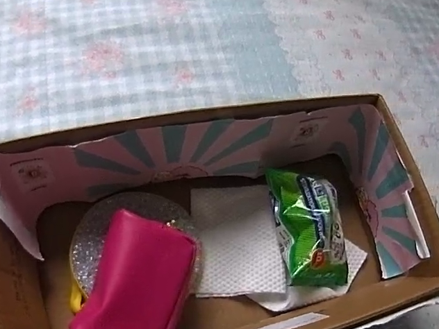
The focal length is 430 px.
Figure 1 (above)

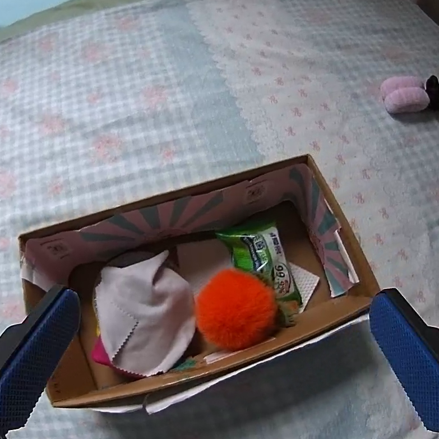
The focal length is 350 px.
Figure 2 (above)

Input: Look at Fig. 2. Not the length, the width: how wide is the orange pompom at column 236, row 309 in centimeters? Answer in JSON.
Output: {"result_cm": 7.4}
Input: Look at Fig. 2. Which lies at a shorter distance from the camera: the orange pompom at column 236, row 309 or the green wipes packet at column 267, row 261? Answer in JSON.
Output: {"result": "orange pompom"}
